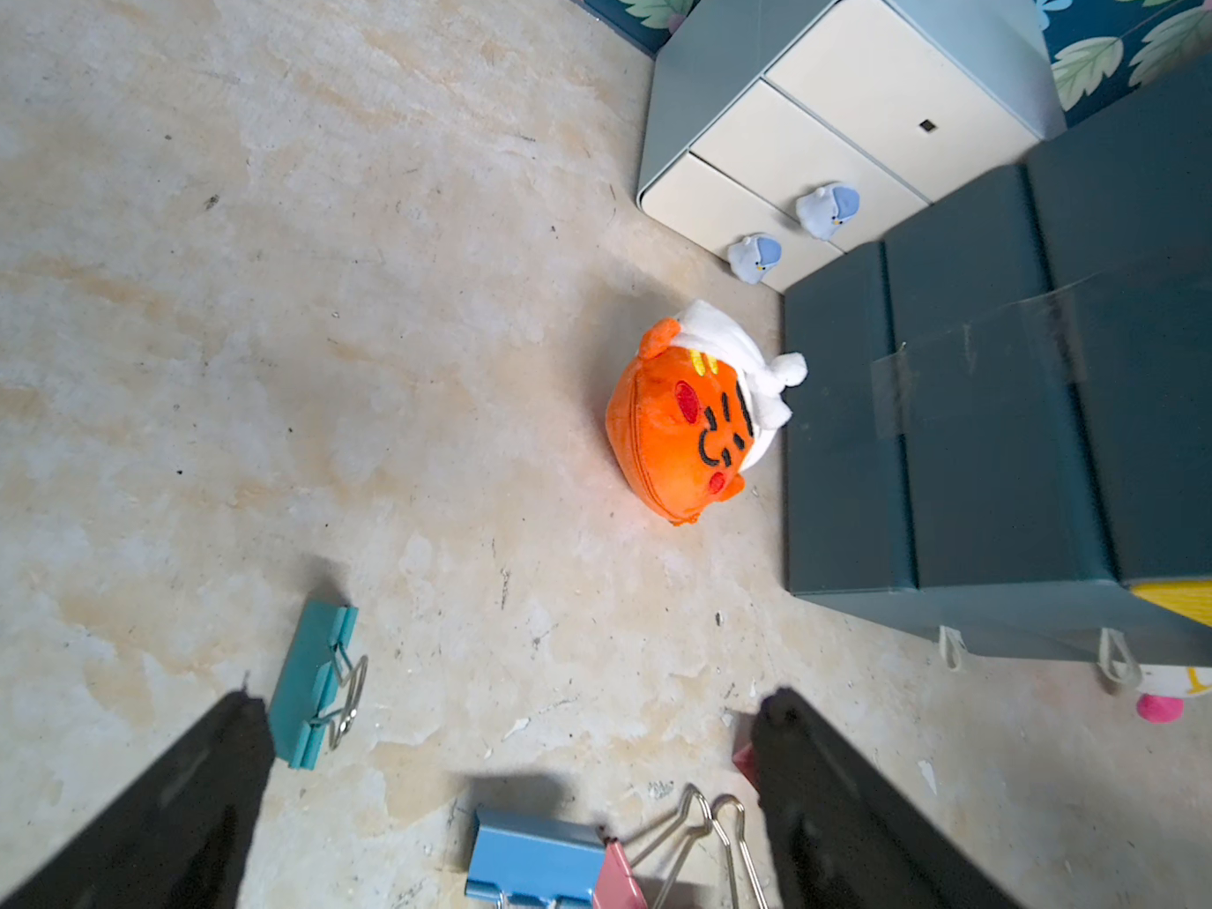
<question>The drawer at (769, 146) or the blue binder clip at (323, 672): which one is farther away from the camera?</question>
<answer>drawer</answer>
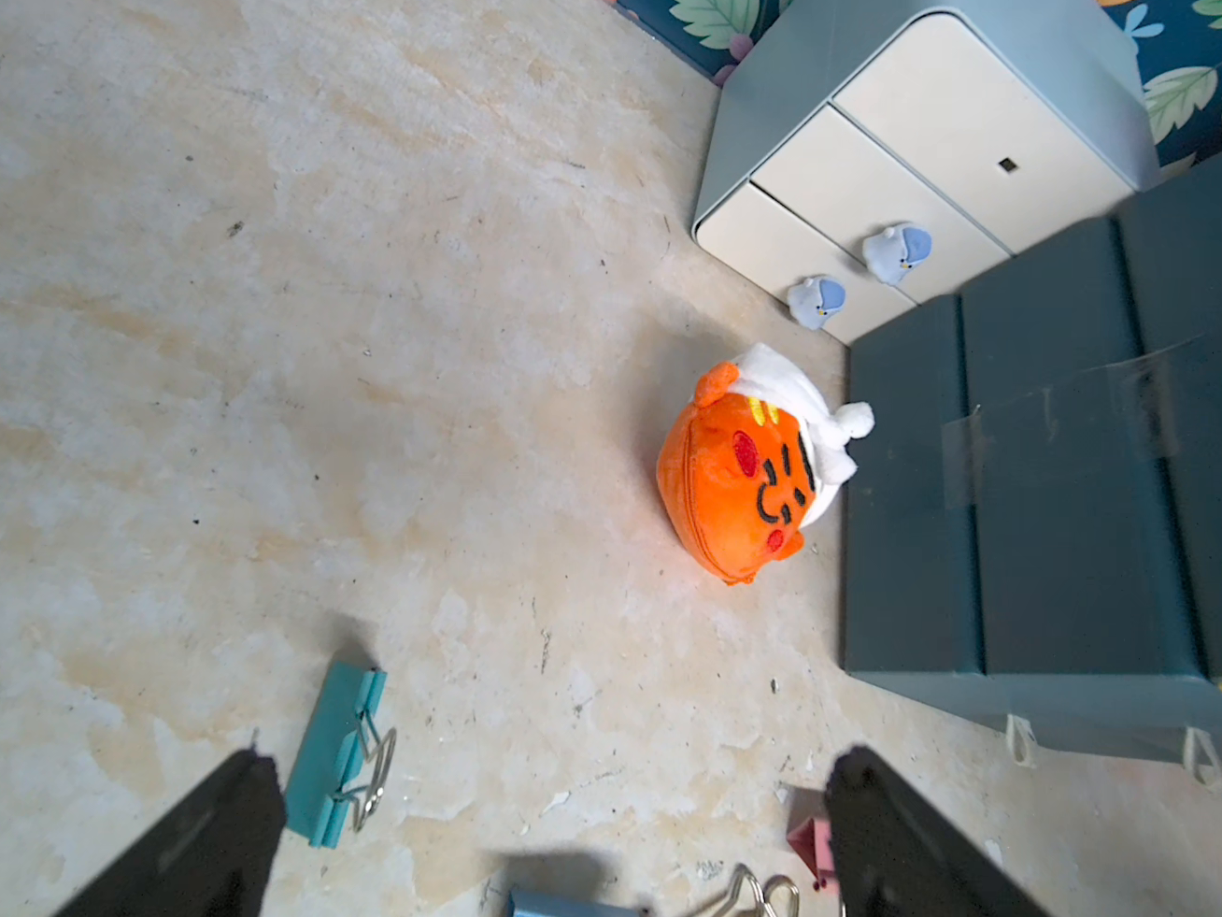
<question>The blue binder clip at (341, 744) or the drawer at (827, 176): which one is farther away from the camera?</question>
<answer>drawer</answer>
